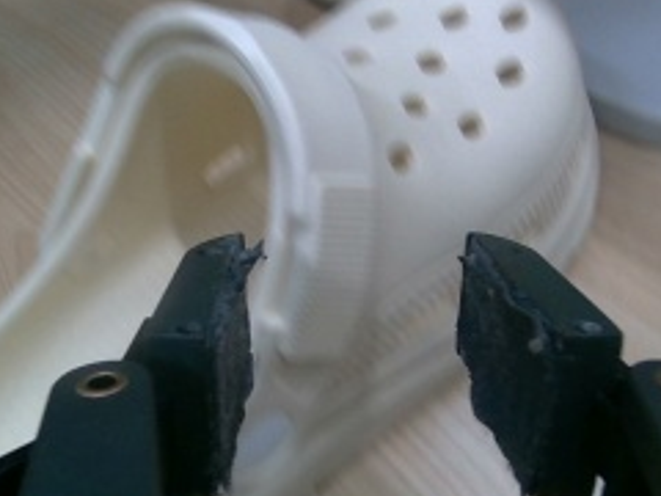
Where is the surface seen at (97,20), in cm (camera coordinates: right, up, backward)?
(-13.4, 13.1, -33.8)

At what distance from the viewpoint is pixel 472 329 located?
0.10 metres

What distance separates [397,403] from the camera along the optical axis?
0.17 metres

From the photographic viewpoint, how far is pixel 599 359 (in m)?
0.07

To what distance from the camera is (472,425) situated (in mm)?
174

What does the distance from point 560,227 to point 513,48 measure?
2.25 inches

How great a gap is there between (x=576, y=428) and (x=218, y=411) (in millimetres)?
44

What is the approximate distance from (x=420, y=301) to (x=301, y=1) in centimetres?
20.9

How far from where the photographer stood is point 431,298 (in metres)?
0.17

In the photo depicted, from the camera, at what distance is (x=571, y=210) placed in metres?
0.19

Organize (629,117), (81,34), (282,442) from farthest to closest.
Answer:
(81,34) > (629,117) > (282,442)

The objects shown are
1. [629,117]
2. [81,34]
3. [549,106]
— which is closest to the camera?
[549,106]

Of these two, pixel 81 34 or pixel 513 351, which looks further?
pixel 81 34

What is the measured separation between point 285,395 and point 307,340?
0.02m

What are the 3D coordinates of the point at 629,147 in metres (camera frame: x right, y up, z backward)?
(0.109, 0.037, -0.222)

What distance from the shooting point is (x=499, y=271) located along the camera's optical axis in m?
0.09

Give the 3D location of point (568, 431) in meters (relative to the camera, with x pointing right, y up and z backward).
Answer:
(0.029, -0.022, -0.074)

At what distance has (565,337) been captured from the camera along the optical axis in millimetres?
70

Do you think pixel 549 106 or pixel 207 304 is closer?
pixel 207 304

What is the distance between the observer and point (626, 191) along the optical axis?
0.21 meters

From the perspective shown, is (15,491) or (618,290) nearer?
(15,491)

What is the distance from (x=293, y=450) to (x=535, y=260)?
0.300 ft
